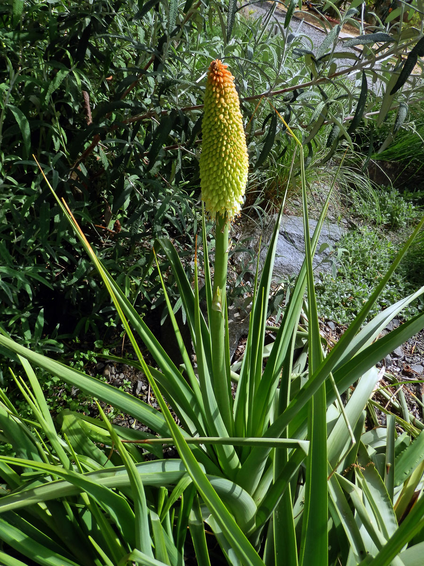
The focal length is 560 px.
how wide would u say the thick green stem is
approx. 17 mm
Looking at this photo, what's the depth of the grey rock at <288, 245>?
approx. 1350 mm
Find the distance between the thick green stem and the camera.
approx. 624 mm
